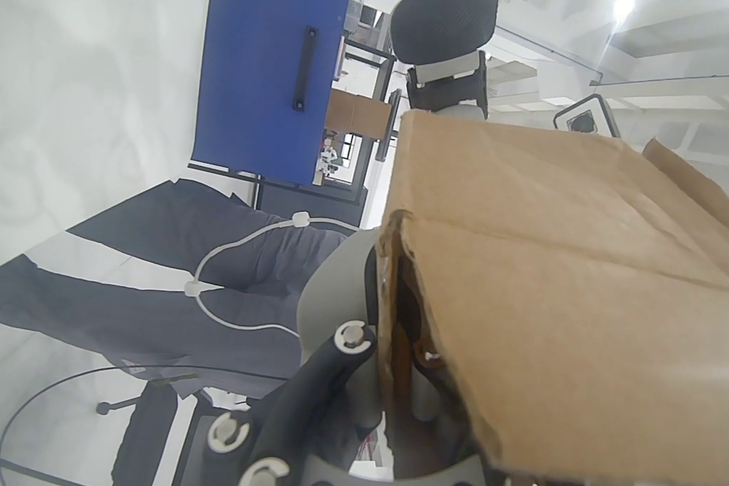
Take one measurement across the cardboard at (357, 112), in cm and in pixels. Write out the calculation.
Actual span ≈ 8.0 cm
Opposite edges: (354, 133), (361, 96)
Span in pixels = √((361 − 354)² + (133 − 96)²) = 38 px
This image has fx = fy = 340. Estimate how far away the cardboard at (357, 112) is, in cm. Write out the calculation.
Distance = focal length × actual span / span in pixels = 340 × 8.0 / 38 = 71.6 cm
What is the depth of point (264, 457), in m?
0.065
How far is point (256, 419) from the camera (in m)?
0.076
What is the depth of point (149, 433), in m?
1.147
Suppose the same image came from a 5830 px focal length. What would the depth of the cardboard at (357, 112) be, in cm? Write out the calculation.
Distance = focal length × actual span / span in pixels = 5830 × 8.0 / 38 = 1227.4 cm
